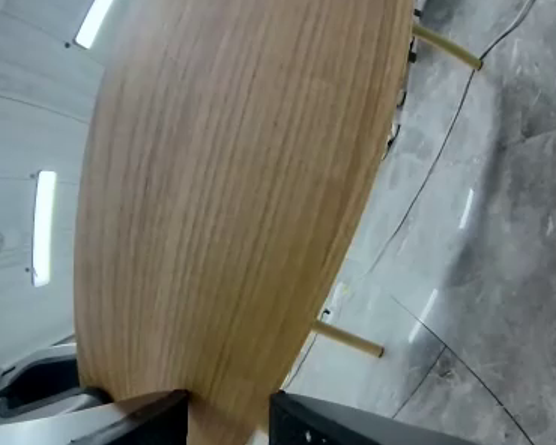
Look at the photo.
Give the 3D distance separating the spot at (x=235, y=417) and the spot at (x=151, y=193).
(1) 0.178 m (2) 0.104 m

2

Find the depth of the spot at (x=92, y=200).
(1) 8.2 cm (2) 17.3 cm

1

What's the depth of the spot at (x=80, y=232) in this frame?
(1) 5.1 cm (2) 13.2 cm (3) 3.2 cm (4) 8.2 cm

4

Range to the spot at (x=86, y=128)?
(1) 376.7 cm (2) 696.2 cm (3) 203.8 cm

3

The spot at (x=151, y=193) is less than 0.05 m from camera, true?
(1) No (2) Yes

1

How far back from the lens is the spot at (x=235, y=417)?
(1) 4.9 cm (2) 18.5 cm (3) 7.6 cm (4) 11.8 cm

3

